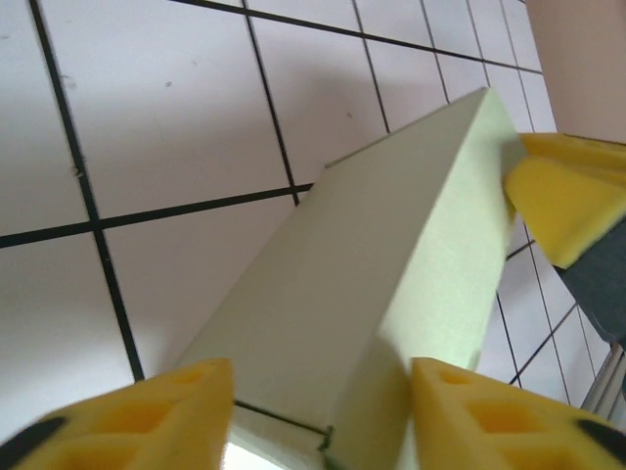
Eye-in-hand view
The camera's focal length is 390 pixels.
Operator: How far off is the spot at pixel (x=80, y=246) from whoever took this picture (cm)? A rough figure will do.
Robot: 14 centimeters
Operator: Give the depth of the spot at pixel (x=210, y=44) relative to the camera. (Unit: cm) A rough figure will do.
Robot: 19 centimeters
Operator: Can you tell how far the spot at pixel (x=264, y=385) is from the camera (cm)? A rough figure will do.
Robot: 11 centimeters
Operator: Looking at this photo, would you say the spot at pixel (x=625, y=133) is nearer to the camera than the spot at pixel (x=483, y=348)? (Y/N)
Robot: N
